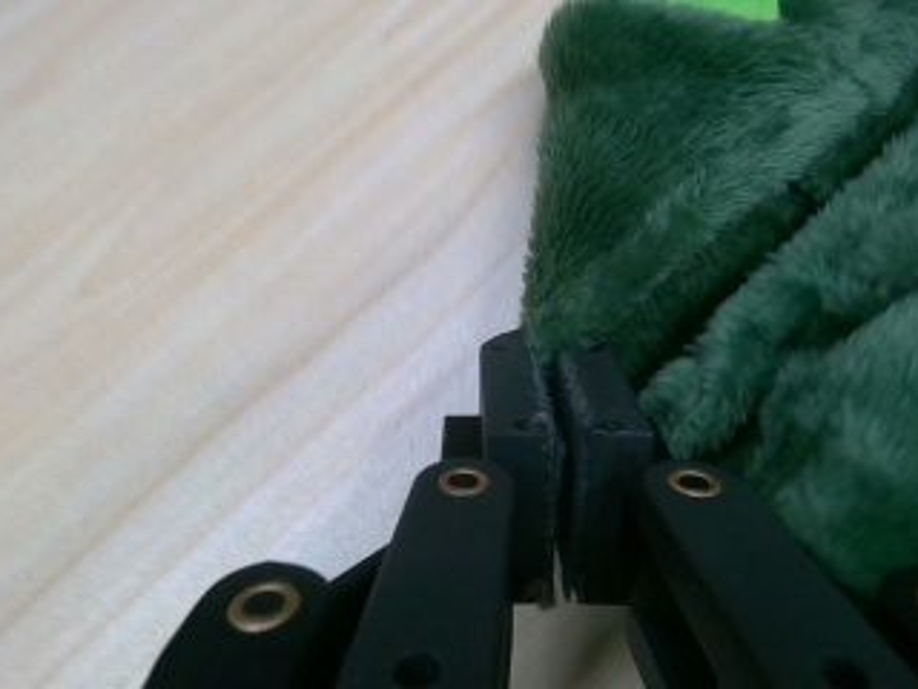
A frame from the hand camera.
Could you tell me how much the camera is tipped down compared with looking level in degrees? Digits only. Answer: 65
